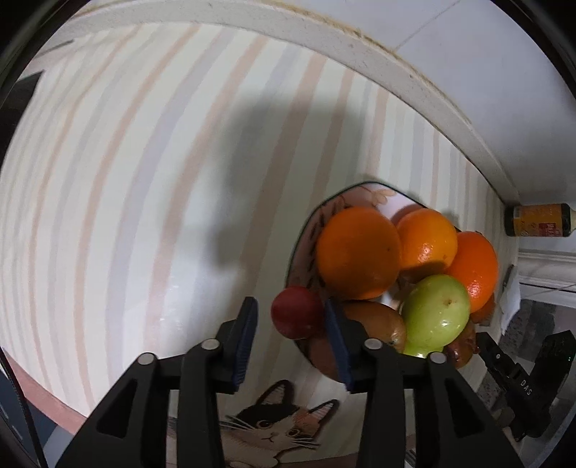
What's the z-distance of point <387, 397> from the camera in centimetres? Answer in JSON. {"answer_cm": 5}
what is distance between the small red fruit at pixel <296, 317> and the patterned plate at pixel <306, 230>
Measure in centimetres. Answer in JSON. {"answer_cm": 6}
Quick one: depth of point <270, 111> in centimetres? Answer in JSON. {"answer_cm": 16}
